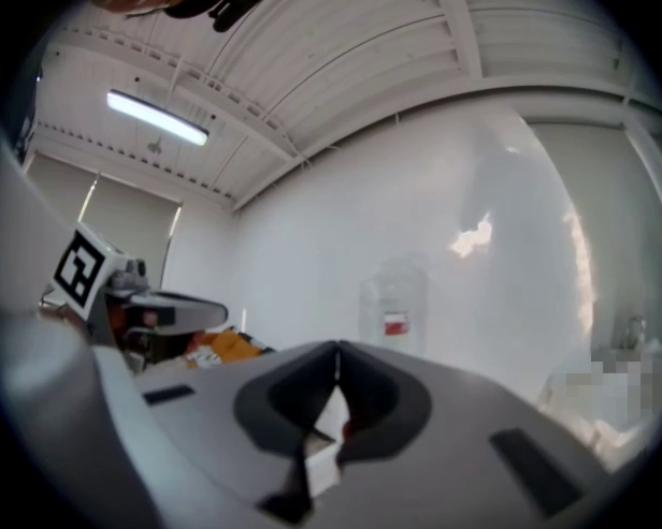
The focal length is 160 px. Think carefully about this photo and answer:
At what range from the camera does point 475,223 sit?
2.168 feet

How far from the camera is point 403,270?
0.739 meters

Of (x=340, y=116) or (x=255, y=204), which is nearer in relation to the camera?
(x=340, y=116)

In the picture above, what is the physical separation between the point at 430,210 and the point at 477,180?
0.351 metres

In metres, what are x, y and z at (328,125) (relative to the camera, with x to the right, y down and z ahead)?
(-0.041, -1.453, 1.368)

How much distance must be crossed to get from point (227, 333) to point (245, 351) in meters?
0.696

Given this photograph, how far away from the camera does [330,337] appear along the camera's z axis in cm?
108.7

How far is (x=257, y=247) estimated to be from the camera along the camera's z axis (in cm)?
210.5

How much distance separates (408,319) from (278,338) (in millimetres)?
1232

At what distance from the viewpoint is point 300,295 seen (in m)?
1.366

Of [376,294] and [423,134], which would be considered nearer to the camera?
[376,294]

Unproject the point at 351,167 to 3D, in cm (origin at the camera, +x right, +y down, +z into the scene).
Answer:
(18.2, -86.7, 131.0)

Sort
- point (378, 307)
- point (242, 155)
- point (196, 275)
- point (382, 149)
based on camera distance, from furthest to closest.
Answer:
point (196, 275)
point (242, 155)
point (382, 149)
point (378, 307)

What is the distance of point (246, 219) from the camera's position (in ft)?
8.709

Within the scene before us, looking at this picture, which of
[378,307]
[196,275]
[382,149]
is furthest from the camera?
[196,275]

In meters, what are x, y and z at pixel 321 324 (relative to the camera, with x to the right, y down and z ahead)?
(-0.069, 0.448, 1.159)

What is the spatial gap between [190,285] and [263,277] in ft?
4.879

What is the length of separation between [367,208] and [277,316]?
1265 mm

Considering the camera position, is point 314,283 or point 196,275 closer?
point 314,283

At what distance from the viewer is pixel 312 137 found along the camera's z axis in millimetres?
1533

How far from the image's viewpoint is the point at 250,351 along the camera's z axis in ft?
4.738

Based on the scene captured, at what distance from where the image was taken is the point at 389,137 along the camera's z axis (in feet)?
3.671

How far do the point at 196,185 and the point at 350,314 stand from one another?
10.910 feet
